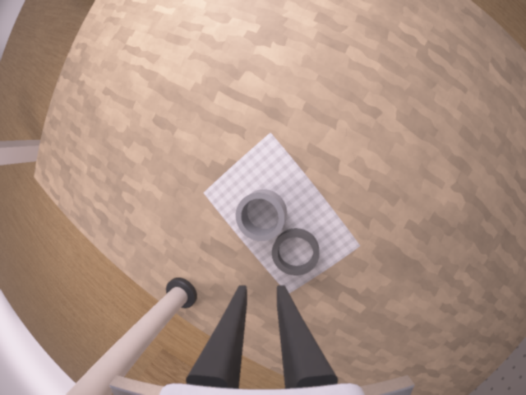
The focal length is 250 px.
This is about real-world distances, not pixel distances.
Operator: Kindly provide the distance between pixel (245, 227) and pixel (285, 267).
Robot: about 0.125m
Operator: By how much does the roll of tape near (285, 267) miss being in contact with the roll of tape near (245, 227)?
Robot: about 0.009m
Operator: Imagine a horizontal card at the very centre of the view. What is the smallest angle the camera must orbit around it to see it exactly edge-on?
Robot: about 75°
